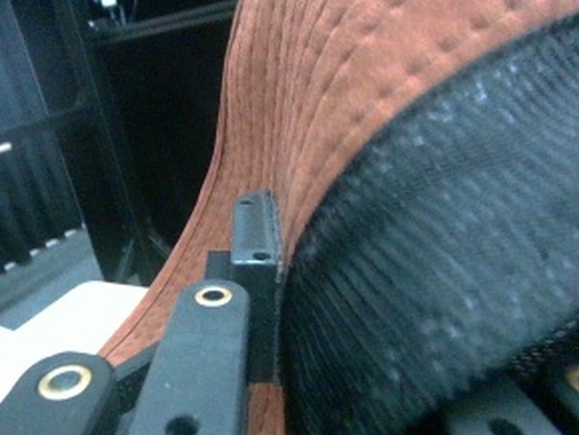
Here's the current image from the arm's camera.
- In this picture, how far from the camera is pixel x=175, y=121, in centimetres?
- Depth: 146.6 cm.
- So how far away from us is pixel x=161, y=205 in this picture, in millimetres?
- Looks like 1634 mm.
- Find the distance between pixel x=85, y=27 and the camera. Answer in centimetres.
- Approximately 127.1 cm.
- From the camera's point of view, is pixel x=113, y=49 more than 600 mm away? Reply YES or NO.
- YES
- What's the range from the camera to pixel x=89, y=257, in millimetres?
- Approximately 2155 mm.
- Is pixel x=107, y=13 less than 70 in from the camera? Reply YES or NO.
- YES
